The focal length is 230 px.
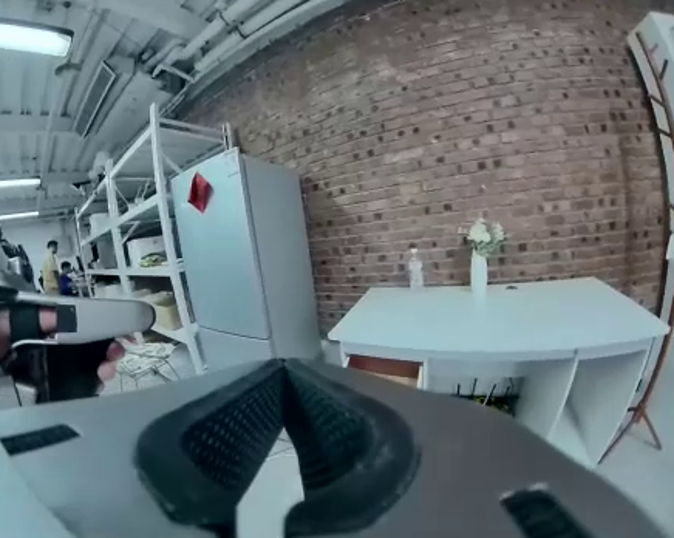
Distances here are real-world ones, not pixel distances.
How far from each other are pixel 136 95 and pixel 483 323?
2710 millimetres

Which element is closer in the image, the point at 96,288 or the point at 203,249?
the point at 203,249

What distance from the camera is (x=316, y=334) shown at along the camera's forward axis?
1.449m

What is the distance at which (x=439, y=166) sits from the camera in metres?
1.090

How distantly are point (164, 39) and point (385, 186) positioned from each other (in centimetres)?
195.0

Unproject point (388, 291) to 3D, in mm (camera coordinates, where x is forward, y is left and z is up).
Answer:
(1265, -274, -120)

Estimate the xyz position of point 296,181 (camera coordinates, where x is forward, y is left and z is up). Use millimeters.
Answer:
(1266, 224, 499)

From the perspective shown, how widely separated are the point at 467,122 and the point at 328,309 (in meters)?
1.296

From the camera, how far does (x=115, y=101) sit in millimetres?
1135

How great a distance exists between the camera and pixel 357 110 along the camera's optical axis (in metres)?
1.141

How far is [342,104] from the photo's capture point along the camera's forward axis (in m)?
1.155

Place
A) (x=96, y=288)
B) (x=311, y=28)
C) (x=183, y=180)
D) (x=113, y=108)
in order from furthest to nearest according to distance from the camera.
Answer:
(x=96, y=288)
(x=113, y=108)
(x=311, y=28)
(x=183, y=180)

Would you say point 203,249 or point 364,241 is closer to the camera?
point 203,249

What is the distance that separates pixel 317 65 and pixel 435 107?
748 millimetres

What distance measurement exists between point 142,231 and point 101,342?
89.64 inches

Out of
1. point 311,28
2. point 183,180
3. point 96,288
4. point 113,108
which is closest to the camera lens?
point 183,180

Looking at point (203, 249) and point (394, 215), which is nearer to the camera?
point (203, 249)

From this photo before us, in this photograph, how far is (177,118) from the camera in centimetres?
160.6

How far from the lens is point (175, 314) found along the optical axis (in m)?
1.288

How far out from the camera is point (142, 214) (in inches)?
44.68

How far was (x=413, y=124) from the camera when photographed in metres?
1.075

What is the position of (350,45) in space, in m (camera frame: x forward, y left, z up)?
(1.037, -0.143, 1.285)

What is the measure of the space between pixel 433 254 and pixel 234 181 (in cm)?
101.7
